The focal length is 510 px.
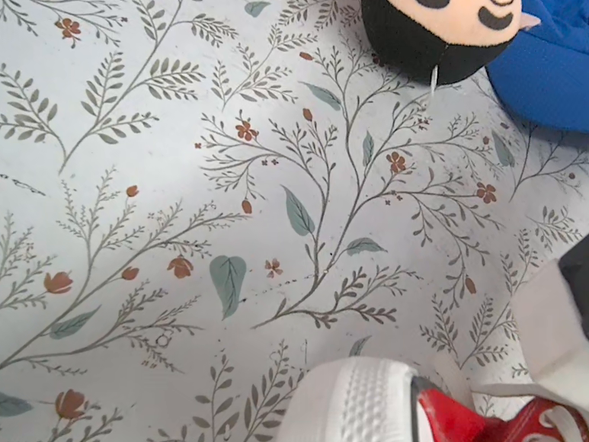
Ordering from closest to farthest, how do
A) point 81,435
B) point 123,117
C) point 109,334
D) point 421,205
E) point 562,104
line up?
point 81,435, point 109,334, point 123,117, point 421,205, point 562,104

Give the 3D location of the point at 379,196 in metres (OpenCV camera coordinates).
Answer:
(0.055, -0.013, 0.324)

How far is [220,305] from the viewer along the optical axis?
261mm

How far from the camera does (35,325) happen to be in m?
0.23

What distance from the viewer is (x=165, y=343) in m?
0.24

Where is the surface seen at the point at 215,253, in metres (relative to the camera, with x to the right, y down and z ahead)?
(-0.040, 0.017, 0.273)

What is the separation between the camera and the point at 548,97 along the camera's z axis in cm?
41.7

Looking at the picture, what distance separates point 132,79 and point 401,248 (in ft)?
0.59

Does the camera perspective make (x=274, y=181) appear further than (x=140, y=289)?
Yes

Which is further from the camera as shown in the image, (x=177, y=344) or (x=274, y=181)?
(x=274, y=181)

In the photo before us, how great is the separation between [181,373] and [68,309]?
0.06 meters

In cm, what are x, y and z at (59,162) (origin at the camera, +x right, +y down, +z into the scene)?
(-11.5, -2.6, 27.3)

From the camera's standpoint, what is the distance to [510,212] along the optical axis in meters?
0.35

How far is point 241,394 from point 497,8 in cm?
29.5

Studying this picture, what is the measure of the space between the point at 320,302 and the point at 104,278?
107 millimetres

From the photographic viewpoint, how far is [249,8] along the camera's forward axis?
367 millimetres

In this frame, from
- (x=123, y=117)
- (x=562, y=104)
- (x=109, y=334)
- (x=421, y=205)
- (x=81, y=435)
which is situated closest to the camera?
(x=81, y=435)

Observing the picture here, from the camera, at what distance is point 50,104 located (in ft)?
0.94

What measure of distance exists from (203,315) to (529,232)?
0.23m

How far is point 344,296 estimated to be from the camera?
28.3 centimetres

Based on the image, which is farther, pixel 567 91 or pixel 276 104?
pixel 567 91

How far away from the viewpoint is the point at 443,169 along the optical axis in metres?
0.35

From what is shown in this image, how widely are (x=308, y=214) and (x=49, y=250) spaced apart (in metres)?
0.13
